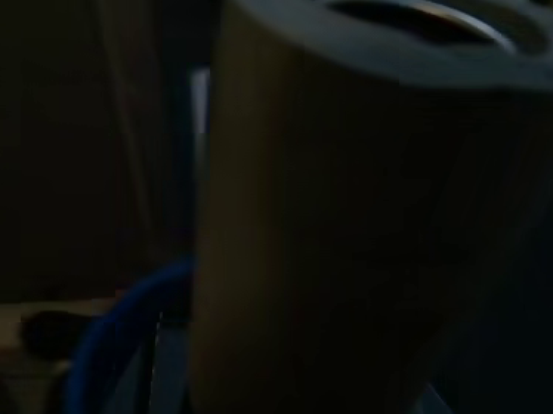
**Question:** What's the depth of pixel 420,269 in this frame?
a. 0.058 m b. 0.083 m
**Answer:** a

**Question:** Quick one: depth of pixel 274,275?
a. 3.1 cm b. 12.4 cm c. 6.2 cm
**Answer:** c

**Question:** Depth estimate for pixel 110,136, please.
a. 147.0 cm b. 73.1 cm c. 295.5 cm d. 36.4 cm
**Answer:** b

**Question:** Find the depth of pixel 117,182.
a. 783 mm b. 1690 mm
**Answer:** a

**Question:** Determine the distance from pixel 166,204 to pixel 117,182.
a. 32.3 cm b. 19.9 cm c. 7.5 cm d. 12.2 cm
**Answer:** c

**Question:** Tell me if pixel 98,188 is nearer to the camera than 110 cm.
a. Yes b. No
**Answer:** a

